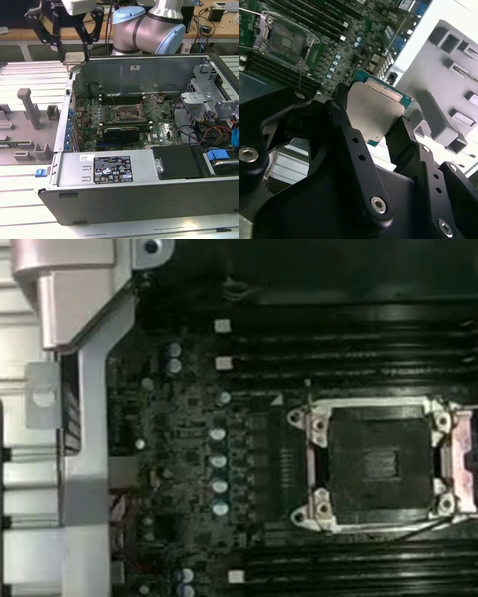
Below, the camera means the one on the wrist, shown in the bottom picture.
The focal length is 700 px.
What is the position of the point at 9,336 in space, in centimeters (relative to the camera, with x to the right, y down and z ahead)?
(-13.4, -4.8, 39.8)

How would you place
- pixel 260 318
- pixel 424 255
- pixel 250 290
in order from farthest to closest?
pixel 260 318 → pixel 250 290 → pixel 424 255

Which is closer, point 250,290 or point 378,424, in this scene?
point 250,290

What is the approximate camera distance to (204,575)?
386 mm

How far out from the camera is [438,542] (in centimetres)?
40.7

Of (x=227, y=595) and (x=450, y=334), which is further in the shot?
(x=450, y=334)

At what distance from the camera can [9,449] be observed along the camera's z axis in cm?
39.3

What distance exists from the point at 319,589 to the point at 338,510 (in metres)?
0.046

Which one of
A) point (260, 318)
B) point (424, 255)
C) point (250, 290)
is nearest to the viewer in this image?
point (424, 255)

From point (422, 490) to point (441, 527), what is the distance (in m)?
0.024

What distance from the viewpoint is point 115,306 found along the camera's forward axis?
253mm

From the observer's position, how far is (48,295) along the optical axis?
24.4 cm

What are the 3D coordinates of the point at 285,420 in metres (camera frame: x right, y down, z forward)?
(0.025, 0.002, 0.401)

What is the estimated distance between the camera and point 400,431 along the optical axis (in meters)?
0.407

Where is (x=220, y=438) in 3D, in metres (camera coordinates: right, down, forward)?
(-0.011, 0.011, 0.387)

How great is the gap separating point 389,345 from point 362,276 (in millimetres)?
59

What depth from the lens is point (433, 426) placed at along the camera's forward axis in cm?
41.0

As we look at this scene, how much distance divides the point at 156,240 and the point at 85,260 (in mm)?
27

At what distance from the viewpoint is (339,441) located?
0.401 metres

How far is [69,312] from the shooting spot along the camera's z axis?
0.240 metres

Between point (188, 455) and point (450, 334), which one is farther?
point (450, 334)

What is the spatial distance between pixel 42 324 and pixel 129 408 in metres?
0.146

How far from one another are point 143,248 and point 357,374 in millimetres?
193
